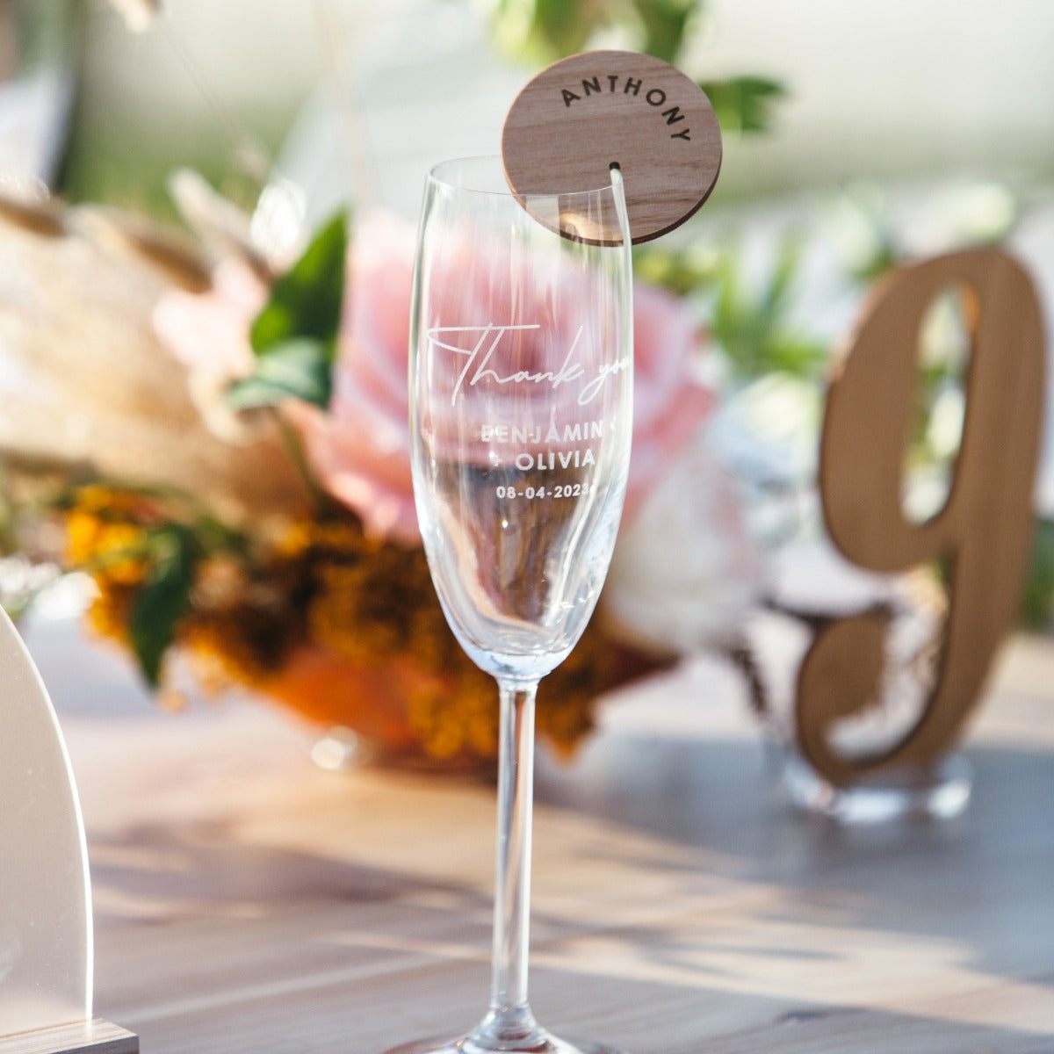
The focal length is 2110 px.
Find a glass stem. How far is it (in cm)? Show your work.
Pixel: (513, 868)
Endpoints: (513, 1048), (516, 684)
Size in pixels = √((516 - 513)² + (1048 - 684)²) = 364 px
Actual size ≈ 8.6 cm
Depth = focal length × actual size / size in pixels = 2110 × 8.6 / 364 = 49.9 cm
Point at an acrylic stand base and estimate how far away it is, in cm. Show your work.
Pixel: (882, 794)
Endpoints: (787, 791), (969, 794)
Size in pixels = √((969 - 787)² + (794 - 791)²) = 182 px
Actual size ≈ 6.3 cm
Depth = focal length × actual size / size in pixels = 2110 × 6.3 / 182 = 73.0 cm
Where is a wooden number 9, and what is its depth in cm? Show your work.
Pixel: (960, 523)
Endpoints: (871, 771), (973, 253)
Size in pixels = √((973 - 871)² + (771 - 253)²) = 528 px
Actual size ≈ 18.6 cm
Depth = focal length × actual size / size in pixels = 2110 × 18.6 / 528 = 74.3 cm
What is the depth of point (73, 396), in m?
0.698
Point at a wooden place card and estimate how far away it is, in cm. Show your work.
Pixel: (616, 135)
Endpoints: (510, 111), (718, 160)
Size in pixels = √((718 - 510)² + (160 - 111)²) = 214 px
Actual size ≈ 5.1 cm
Depth = focal length × actual size / size in pixels = 2110 × 5.1 / 214 = 50.3 cm
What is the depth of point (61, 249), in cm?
67.1
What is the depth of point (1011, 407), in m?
0.762
